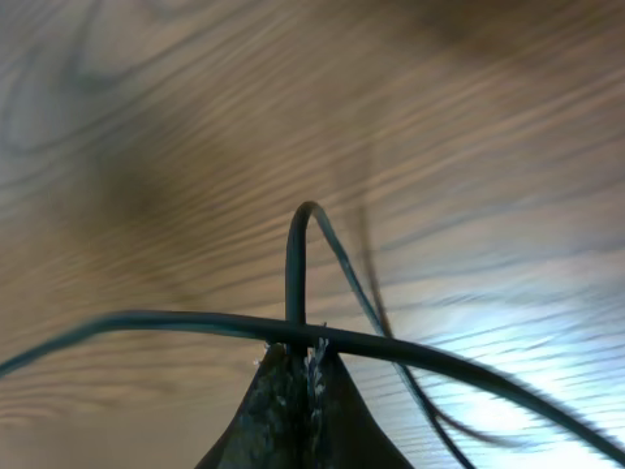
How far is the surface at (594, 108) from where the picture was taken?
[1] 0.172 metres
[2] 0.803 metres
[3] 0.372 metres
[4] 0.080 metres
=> 1
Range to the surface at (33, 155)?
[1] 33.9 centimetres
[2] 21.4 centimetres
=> 1
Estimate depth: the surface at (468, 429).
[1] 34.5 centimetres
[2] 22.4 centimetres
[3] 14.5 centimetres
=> 2
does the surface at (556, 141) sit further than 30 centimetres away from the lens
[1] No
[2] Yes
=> 1
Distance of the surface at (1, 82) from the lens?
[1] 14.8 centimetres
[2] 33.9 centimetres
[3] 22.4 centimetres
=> 2
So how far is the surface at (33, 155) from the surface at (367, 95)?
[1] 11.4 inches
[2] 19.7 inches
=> 1
